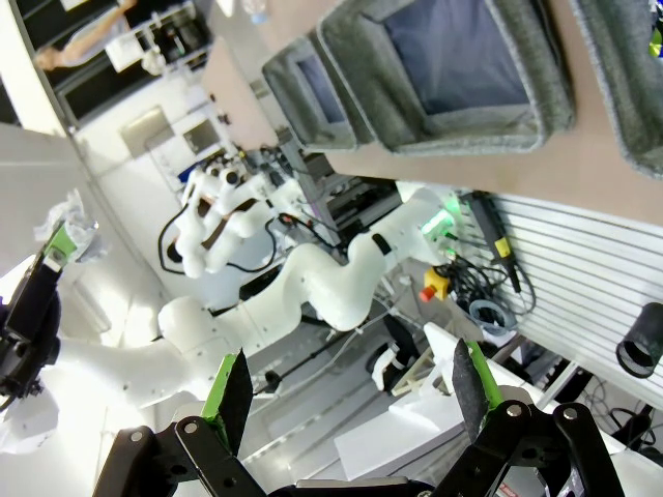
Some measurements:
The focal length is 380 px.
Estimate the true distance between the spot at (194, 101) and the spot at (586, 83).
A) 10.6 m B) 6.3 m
B

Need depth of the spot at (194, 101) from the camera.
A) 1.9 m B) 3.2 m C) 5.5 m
C

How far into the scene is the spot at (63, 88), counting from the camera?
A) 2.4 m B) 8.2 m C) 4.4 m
C

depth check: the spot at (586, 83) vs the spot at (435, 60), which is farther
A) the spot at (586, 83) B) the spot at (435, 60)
B

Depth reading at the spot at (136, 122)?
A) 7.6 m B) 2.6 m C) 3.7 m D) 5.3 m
D

